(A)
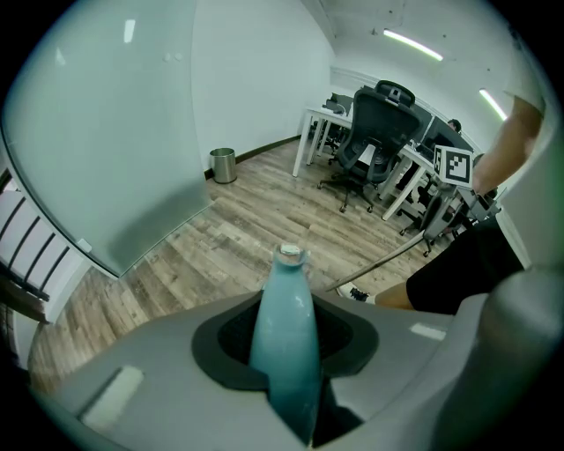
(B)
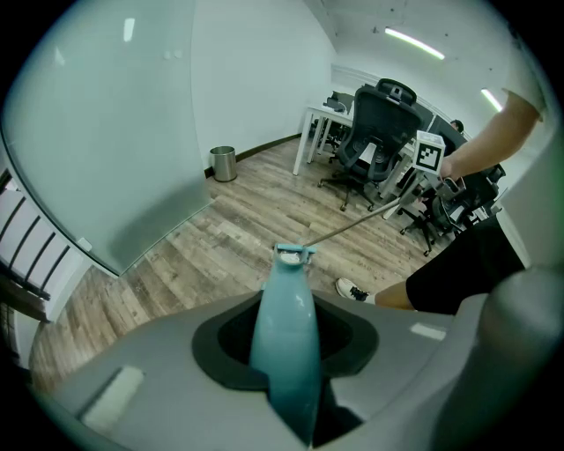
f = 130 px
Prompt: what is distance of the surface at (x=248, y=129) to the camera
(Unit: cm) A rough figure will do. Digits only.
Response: 135

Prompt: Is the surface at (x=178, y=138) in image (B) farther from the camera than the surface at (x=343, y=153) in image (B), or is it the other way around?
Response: surface at (x=343, y=153) in image (B)

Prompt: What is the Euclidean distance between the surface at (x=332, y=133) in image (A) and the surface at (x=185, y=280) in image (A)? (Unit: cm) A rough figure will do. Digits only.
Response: 350

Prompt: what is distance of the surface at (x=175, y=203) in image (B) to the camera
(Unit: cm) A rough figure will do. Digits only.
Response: 72

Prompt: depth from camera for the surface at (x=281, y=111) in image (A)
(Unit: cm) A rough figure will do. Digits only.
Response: 169

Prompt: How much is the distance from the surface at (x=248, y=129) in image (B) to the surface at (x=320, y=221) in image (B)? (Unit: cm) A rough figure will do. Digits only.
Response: 136

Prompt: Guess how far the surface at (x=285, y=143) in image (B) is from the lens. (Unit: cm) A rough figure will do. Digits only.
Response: 226

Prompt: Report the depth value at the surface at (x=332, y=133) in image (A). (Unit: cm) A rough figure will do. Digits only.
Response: 254

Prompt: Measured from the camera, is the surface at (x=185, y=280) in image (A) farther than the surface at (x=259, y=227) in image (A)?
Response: No.

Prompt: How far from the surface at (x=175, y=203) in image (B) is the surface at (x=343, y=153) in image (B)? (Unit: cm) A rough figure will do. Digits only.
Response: 134

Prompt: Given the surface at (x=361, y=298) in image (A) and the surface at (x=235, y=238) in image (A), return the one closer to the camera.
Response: surface at (x=361, y=298) in image (A)

